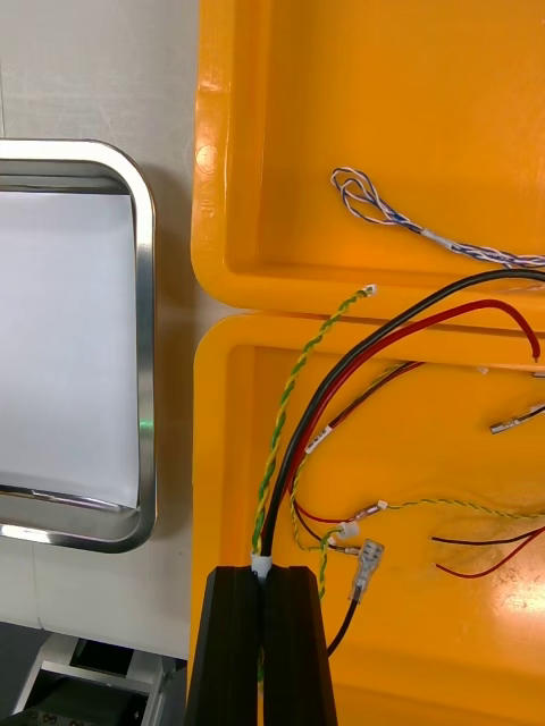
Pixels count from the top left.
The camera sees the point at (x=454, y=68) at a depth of 22.9 cm.
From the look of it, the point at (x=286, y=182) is 25.5 cm from the camera.
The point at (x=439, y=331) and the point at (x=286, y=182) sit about 12.4 cm from each other.
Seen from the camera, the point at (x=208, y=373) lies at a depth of 22.1 cm.
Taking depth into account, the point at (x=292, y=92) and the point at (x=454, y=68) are 8.4 cm apart.
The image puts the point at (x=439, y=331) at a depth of 20.0 cm.
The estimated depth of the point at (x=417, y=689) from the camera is 32.4 cm.
